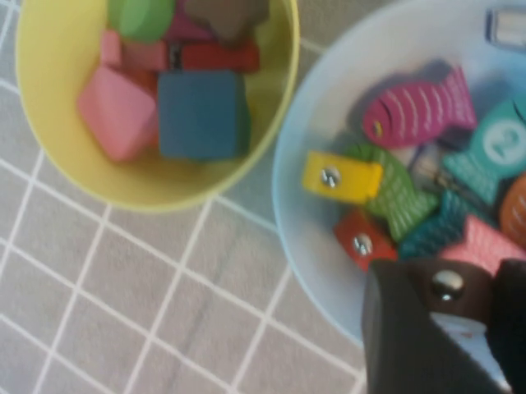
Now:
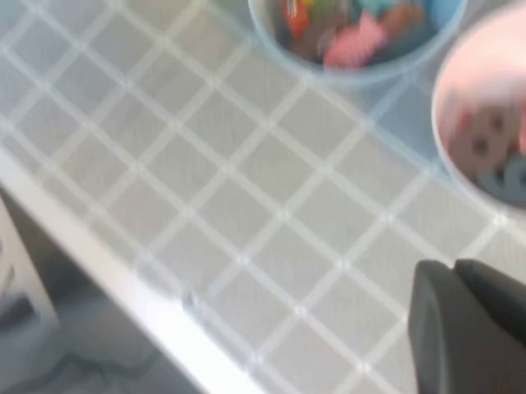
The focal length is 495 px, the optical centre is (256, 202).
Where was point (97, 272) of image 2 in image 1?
out of view
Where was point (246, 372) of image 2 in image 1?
out of view
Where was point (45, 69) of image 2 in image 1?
[53, 341]
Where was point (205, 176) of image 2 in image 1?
out of view
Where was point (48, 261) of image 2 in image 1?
out of view
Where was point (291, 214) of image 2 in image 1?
out of view
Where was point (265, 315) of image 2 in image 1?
out of view
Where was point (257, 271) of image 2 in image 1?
out of view
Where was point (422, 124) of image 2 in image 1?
out of view
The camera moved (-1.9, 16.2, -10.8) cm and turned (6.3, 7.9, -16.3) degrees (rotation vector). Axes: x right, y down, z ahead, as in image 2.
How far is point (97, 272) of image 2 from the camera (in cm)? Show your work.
Same point in image 1: out of view, so can't triangulate
Depth ≈ 32.7 cm
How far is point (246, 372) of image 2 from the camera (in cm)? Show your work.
Same point in image 1: out of view, so can't triangulate
Depth ≈ 30.0 cm
